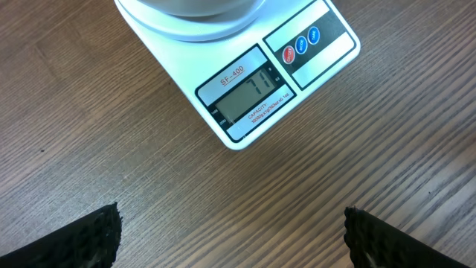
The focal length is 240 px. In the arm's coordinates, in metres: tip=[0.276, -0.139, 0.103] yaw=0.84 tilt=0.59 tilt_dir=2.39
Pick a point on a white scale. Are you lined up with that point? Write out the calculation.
White scale: pixel (245, 74)
Where the gripper would land: (235, 190)
Gap right in the picture ≈ 0.007 m
Gap up in the picture ≈ 0.097 m
Picture right, in the arm's axes = (cos(yaw), sin(yaw)) = (cos(0.84), sin(0.84)) = (0.667, 0.745)
Picture up, in the arm's axes = (-sin(yaw), cos(yaw)) = (-0.745, 0.667)
Move = gap right × picture right + gap up × picture up = 0.007 × (0.667, 0.745) + 0.097 × (-0.745, 0.667) = (-0.068, 0.070) m
Target = tip + move = (0.276, -0.139) + (-0.068, 0.070) = (0.208, -0.069) m
Distance to move = √((-0.068)² + 0.070²) = 0.098 m
Lined up (within 0.02 m)? 0.098 ≥ 0.02, so no
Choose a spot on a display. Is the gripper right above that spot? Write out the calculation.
Display: pixel (256, 85)
Where the gripper would land: (235, 190)
Gap right in the picture ≈ 0.017 m
Gap up in the picture ≈ 0.088 m
Picture right, in the arm's axes = (cos(yaw), sin(yaw)) = (cos(0.84), sin(0.84)) = (0.667, 0.745)
Picture up, in the arm's axes = (-sin(yaw), cos(yaw)) = (-0.745, 0.667)
Move = gap right × picture right + gap up × picture up = 0.017 × (0.667, 0.745) + 0.088 × (-0.745, 0.667) = (-0.054, 0.071) m
Target = tip + move = (0.276, -0.139) + (-0.054, 0.071) = (0.222, -0.068) m
Distance to move = √((-0.054)² + 0.071²) = 0.089 m
Lined up (within 0.02 m)? 0.089 ≥ 0.02, so no
